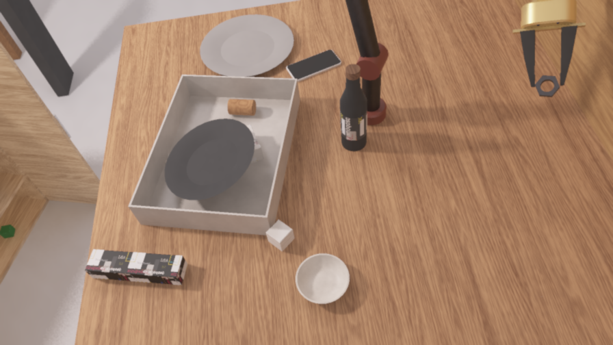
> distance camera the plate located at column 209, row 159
44.7 in
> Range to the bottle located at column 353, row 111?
42.6 in
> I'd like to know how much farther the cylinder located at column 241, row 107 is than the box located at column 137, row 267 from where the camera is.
9.5 in
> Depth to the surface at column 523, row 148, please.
45.5 in
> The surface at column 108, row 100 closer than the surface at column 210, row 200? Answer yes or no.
no
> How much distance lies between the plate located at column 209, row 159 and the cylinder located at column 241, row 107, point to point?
7.5 in
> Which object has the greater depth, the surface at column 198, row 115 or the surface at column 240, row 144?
the surface at column 198, row 115
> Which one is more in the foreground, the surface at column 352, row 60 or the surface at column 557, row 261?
the surface at column 557, row 261
